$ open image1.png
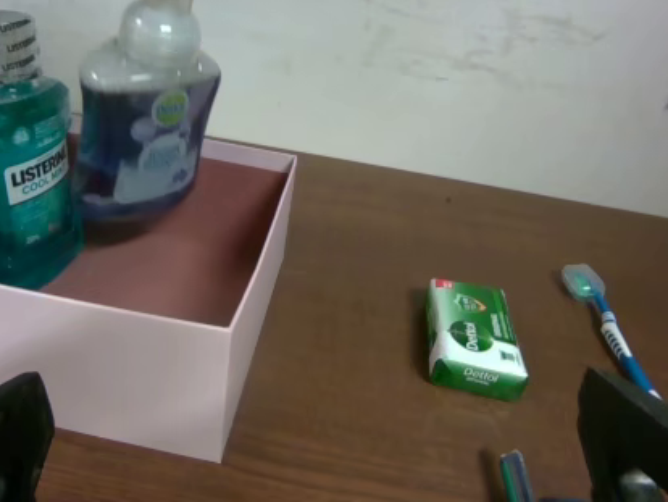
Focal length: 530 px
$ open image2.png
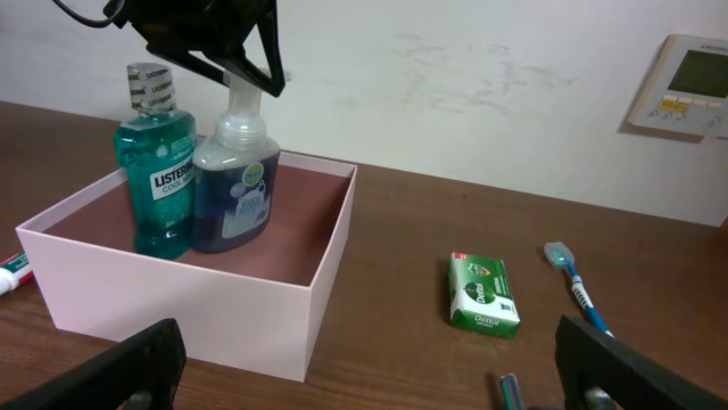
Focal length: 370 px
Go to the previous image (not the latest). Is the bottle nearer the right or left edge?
Left.
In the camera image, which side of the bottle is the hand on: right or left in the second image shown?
Right.
